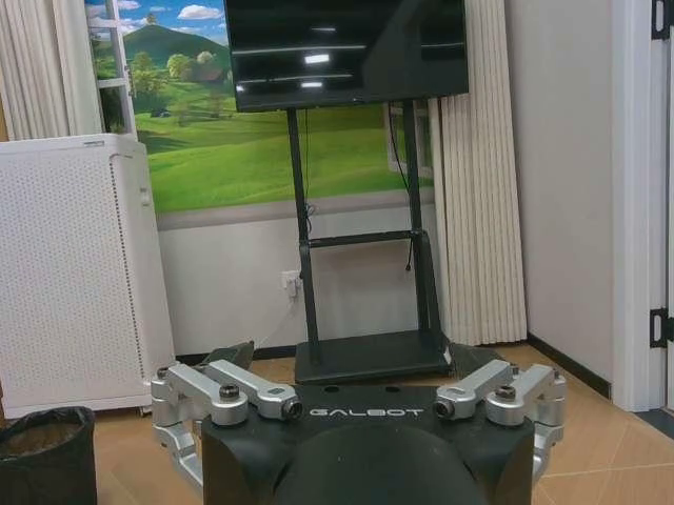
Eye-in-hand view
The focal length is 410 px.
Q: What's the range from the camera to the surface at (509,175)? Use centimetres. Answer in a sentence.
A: The range from the camera to the surface at (509,175) is 183.0 cm.
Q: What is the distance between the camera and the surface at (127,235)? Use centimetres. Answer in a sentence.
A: The camera sees the surface at (127,235) at a depth of 148.8 cm.
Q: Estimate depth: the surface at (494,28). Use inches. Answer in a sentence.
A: The estimated depth of the surface at (494,28) from the camera is 69.6 in.
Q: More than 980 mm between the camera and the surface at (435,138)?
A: yes
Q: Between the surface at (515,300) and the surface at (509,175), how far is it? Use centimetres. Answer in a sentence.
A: A string stretched from the surface at (509,175) to the surface at (515,300) would measure 57.5 cm.
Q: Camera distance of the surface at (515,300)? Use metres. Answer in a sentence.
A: From the viewpoint of this photo, the surface at (515,300) is 1.900 m away.
